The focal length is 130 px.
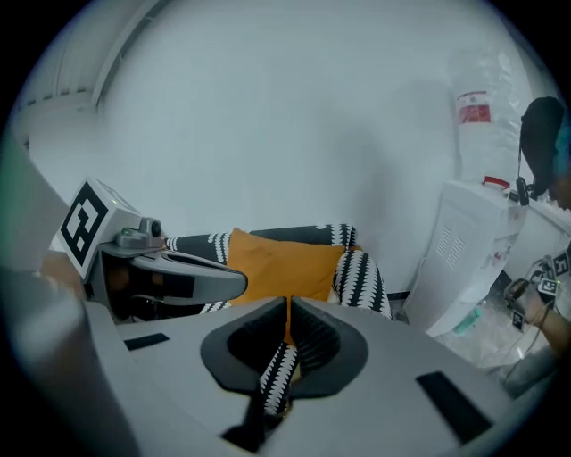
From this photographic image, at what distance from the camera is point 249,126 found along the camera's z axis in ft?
1.672

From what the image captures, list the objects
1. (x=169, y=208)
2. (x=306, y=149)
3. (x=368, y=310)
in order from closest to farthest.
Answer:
(x=368, y=310), (x=306, y=149), (x=169, y=208)

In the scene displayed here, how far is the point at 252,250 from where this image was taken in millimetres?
544

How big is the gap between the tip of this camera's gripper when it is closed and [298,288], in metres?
0.335

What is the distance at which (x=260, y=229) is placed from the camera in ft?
2.425

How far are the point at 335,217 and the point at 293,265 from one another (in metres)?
0.320

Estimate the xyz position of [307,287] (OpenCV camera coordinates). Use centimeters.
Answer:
(6.1, 18.3, 40.0)

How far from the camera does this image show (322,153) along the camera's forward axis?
1.657 feet

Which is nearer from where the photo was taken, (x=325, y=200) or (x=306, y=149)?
(x=306, y=149)

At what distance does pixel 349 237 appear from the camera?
1.892ft

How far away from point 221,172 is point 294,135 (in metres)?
0.417

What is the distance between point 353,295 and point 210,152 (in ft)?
2.981

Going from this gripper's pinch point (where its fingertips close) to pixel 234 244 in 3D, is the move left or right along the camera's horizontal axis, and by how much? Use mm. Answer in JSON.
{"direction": "left", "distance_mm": 250}

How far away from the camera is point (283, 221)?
69.1 centimetres

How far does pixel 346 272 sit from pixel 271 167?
0.550m

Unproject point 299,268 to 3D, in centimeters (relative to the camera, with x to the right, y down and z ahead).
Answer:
(3.8, 12.7, 42.9)

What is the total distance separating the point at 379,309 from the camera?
31.3 cm

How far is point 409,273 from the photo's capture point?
641mm

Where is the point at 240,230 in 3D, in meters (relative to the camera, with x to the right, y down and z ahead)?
(-0.241, 0.008, 0.668)

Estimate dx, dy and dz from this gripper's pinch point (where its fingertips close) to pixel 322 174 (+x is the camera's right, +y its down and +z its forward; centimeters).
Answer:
(15.5, -28.7, 43.8)

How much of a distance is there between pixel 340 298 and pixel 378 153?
57.3 centimetres

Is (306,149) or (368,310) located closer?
(368,310)

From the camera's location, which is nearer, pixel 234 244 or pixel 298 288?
pixel 298 288

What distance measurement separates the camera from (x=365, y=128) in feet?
1.362

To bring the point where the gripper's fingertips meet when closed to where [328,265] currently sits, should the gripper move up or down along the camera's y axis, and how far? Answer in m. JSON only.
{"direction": "down", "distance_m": 0.060}

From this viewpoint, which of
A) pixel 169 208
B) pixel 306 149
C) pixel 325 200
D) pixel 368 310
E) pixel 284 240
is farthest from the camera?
pixel 169 208

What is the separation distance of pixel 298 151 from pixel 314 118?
150mm
